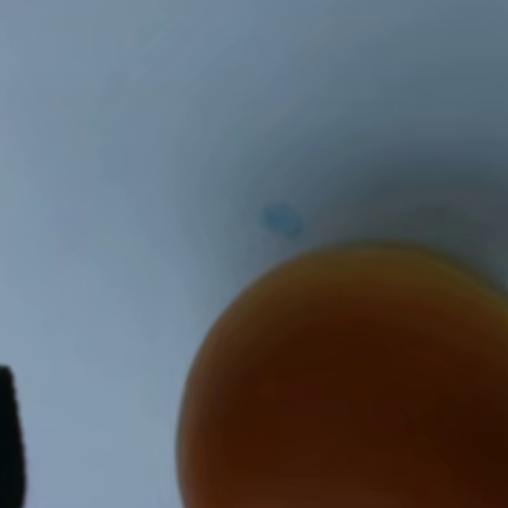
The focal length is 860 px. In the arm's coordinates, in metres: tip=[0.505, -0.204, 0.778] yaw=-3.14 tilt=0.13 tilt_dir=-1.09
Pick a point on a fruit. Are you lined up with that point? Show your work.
Fruit: pixel (377, 392)
Spot straight below the gripper: (355, 360)
Gap right in the image ≈ 0.003 m
Gap up in the image ≈ -0.004 m
Image right, in the arm's axes = (cos(yaw), sin(yaw)) = (cos(-3.14), sin(-3.14)) = (-1.000, -0.002)
Image up, in the arm's axes = (-sin(yaw), cos(yaw)) = (0.002, -1.000)
Move = gap right * image right + gap up * image up = 0.003 * (-1.000, -0.002) + (-0.004) * (0.002, -1.000) = (-0.003, 0.004) m
Goal = tip + move = (0.505, -0.204) + (-0.003, 0.004) = (0.502, -0.200) m
Distance to move = sqrt((-0.003)^2 + 0.004^2) = 0.005 m
Lined up (within 0.02 m)? 0.005 < 0.02, so yes
